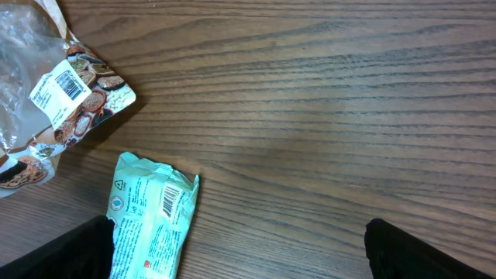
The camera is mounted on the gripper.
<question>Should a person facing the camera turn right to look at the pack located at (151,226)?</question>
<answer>yes</answer>
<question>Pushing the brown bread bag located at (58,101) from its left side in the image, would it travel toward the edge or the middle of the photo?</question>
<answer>the middle</answer>
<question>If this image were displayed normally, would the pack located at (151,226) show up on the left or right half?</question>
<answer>left</answer>
